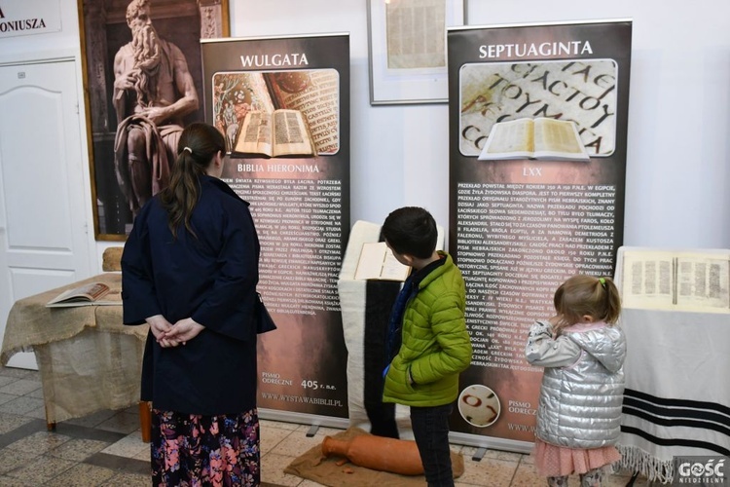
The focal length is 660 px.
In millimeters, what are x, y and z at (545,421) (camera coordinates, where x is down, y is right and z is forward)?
(599, 609, 2217)

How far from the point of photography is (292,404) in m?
3.51

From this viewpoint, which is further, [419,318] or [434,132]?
[434,132]

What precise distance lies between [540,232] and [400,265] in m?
0.66

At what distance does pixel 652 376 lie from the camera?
2574mm

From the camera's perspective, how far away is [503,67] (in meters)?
2.90

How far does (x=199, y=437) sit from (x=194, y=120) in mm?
2119

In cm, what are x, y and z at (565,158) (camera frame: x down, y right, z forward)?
(-37, 87, 284)

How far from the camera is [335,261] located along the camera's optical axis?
10.9 ft

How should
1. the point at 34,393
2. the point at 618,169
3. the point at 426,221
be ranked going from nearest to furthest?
the point at 426,221 → the point at 618,169 → the point at 34,393

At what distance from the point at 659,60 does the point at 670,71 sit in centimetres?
7

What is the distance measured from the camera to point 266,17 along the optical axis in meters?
3.53

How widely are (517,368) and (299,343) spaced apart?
113 centimetres

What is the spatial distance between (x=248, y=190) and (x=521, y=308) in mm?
1498

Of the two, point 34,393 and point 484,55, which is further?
point 34,393

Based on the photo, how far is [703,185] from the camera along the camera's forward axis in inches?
114

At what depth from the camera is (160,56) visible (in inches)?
148

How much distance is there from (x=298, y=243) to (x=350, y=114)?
72cm

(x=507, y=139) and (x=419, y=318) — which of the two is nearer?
(x=419, y=318)

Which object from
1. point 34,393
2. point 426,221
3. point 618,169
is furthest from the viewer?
point 34,393

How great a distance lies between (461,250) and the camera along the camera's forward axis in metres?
3.08

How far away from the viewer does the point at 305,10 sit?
345 cm

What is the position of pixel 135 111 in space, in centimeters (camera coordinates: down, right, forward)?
(-78, -135, 387)
